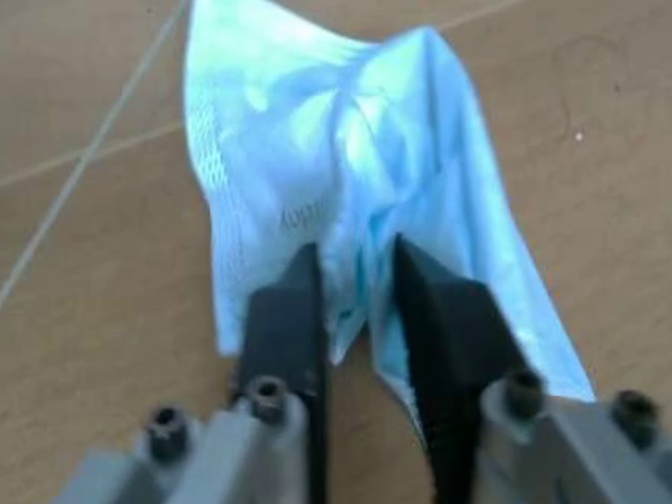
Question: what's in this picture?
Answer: A two-fingered gripper is at a crumpled light-blue face mask lying on a brown tiled surface.

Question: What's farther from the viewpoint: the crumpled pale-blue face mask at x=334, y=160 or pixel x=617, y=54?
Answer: The farther one is pixel x=617, y=54.

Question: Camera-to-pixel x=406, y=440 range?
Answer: It's 13.3cm away.

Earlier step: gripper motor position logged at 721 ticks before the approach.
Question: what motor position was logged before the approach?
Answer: 721 ticks

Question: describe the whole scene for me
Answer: The view looks down at a brown surface with pale lines crossing it. A crumpled light-blue disposable mask lies in the middle, with dark gripper fingers reaching over it from the bottom edge. The grey gripper parts near the camera are blurry.

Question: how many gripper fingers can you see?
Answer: There are two gripper fingers in view.

